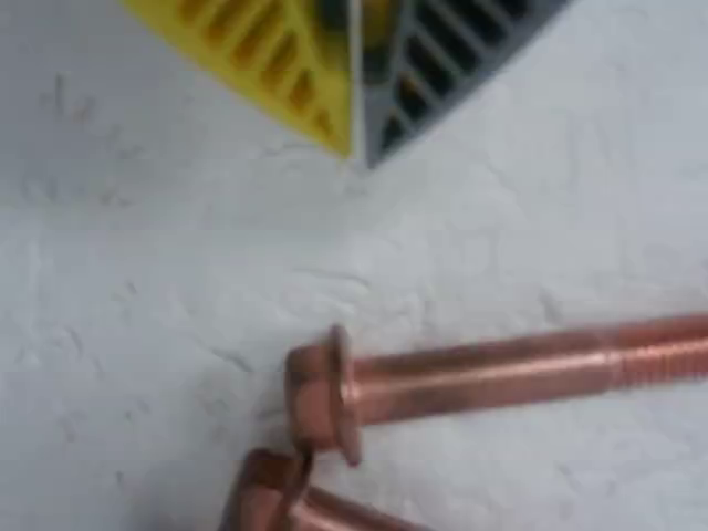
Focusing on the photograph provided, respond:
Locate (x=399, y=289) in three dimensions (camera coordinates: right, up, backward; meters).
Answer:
(0.017, -0.009, -0.144)

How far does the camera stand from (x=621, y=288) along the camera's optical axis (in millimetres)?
143

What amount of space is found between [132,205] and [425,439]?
109mm

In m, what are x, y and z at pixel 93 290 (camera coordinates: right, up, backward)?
(-0.072, -0.009, -0.147)

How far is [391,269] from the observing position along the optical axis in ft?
0.477

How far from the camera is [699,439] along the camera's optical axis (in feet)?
0.462

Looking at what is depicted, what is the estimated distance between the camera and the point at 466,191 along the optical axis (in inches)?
5.84

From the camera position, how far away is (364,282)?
0.476ft

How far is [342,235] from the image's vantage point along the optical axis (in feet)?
0.483

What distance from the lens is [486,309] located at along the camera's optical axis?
5.61 inches

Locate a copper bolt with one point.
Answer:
(476, 371)

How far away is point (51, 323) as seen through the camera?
146mm

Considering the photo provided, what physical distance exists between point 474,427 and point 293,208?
0.269ft

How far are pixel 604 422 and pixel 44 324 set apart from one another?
0.163m

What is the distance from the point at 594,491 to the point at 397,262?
0.279 ft
